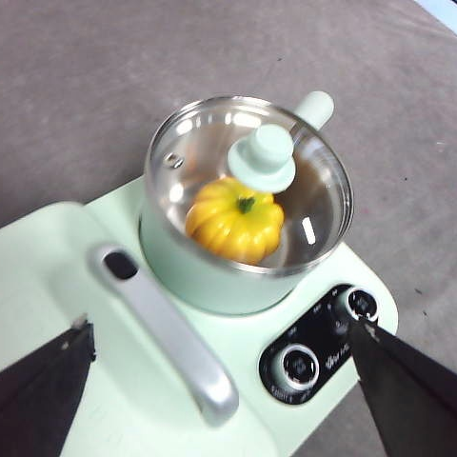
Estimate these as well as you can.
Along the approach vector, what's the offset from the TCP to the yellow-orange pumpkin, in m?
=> Around 0.203 meters
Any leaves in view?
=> No
